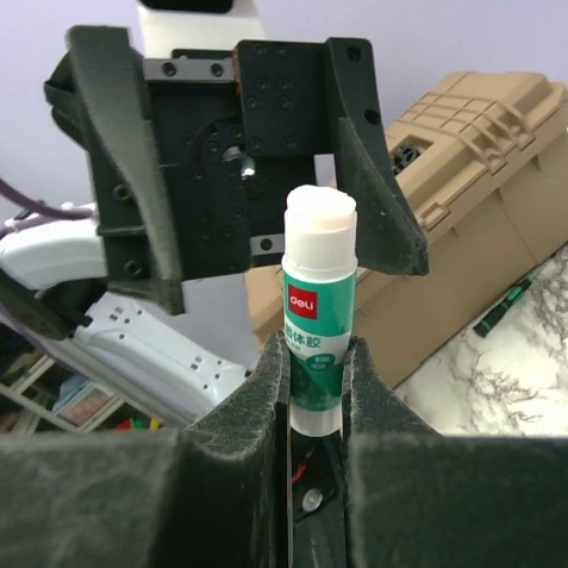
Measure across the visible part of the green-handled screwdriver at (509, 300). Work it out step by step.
Physical size ~ 9.9 cm
Opposite edges: (476, 334), (530, 280)
Apparent size = sqrt((530 - 476)**2 + (334 - 280)**2) = 76 px
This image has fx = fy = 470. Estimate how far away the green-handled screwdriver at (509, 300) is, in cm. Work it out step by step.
Depth = focal length * physical size / apparent size = 470 * 9.9 / 76 = 61.2 cm
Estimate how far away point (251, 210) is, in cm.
21.9
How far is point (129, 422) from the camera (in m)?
2.470
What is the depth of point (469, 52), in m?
0.762
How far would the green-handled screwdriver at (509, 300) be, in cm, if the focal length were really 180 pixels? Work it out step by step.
Depth = focal length * physical size / apparent size = 180 * 9.9 / 76 = 23.4 cm
